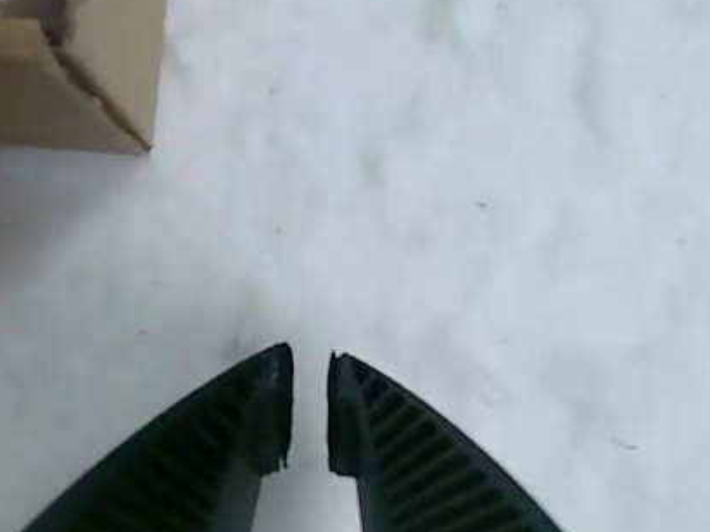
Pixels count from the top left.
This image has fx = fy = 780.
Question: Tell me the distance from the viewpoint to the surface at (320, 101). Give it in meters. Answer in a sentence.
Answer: The distance from the camera to the surface at (320, 101) is 0.175 m.

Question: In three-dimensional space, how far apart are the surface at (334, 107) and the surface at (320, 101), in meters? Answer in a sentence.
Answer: Measured in 3D, the distance from the surface at (334, 107) to the surface at (320, 101) is 0.003 m.

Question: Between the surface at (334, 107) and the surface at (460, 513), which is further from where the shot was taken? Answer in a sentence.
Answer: When the surface at (460, 513) and the surface at (334, 107) are compared by camera distance, the farther is the surface at (334, 107).

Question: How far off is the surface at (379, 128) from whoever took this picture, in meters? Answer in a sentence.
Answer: The surface at (379, 128) has a depth from the camera of 0.175 m.

